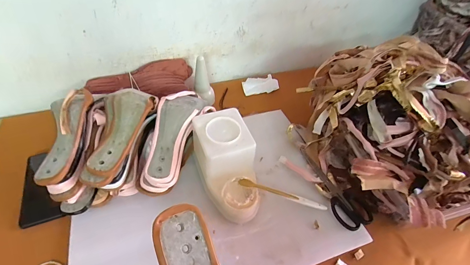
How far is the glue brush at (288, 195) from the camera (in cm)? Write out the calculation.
Edges: (237, 180), (327, 207)
Actual size parallel to the image plane ≈ 18.4 cm
Apparent size = √((327 − 237)² + (207 − 180)²) = 94 px
Focal length ≈ 250 px
Distance from the camera = focal length × actual size ÷ apparent size = 250 × 18.4 ÷ 94 = 48.9 cm
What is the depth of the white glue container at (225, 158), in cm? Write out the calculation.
Edges: (216, 111), (242, 224)
Actual size parallel to the image plane ≈ 22.8 cm
Apparent size = √((242 − 216)² + (224 − 111)²) = 116 px
Distance from the camera = focal length × actual size ÷ apparent size = 250 × 22.8 ÷ 116 = 49.1 cm
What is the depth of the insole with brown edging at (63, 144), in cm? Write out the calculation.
Edges: (77, 89), (46, 185)
Actual size parallel to the image plane ≈ 18.1 cm
Apparent size = √((77 − 46)² + (185 − 89)²) = 101 px
Distance from the camera = focal length × actual size ÷ apparent size = 250 × 18.1 ÷ 101 = 44.8 cm
